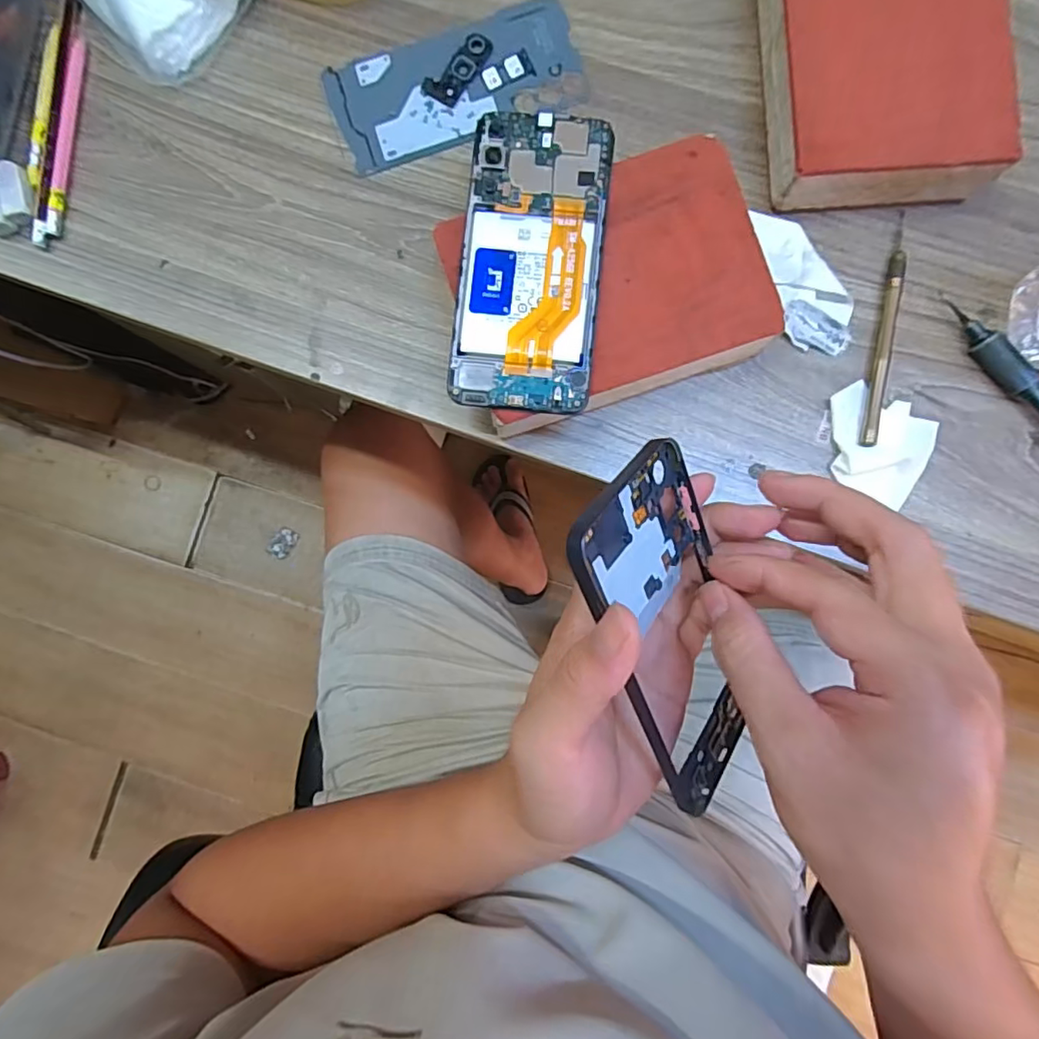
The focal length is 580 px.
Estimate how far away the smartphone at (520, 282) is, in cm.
30.1
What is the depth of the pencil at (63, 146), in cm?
35.6
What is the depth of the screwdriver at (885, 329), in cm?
33.3
